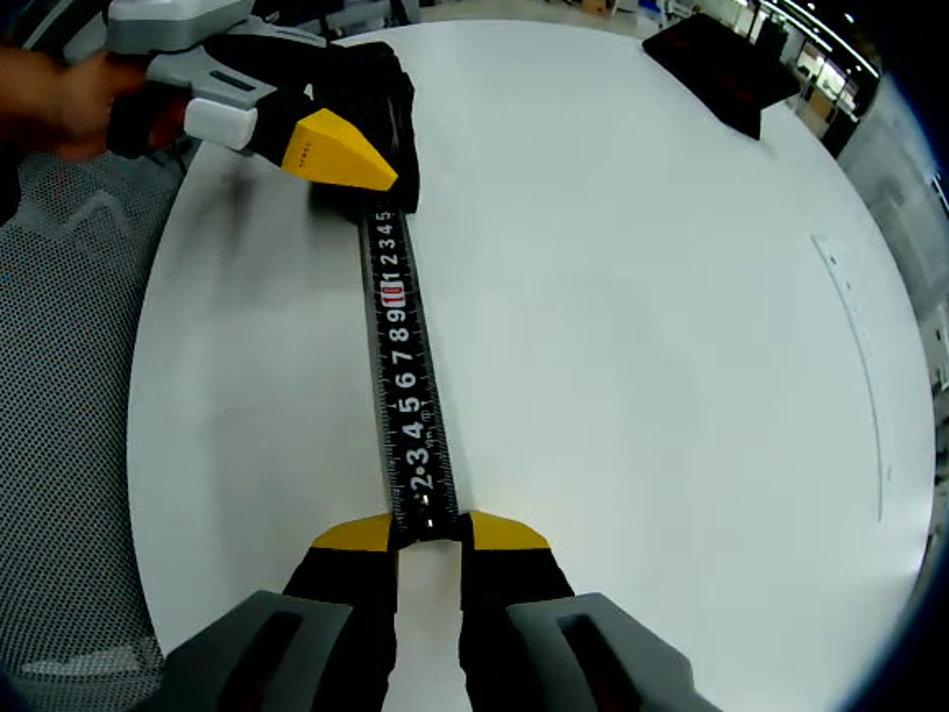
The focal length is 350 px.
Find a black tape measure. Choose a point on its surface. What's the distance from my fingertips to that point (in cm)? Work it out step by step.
Where the fingertips would meet: pixel (440, 501), depth ≈ 12.5 cm
Black tape measure: pixel (424, 507), depth ≈ 10.5 cm
Forward = object depth - fingertip depth = 10.5 - 12.5 = -2.0 cm
Right of the fingertips ≈ -0.6 cm
Down from the fingertips ≈ -0.8 cm
Straight-line distance = sqrt(forward^2 + right^2 + down^2) = sqrt((-2.0)^2 + (-0.6)^2 + (-0.8)^2) = 2.2 cm
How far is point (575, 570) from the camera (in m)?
0.114
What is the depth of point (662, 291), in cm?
15.6
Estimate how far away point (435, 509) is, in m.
0.105
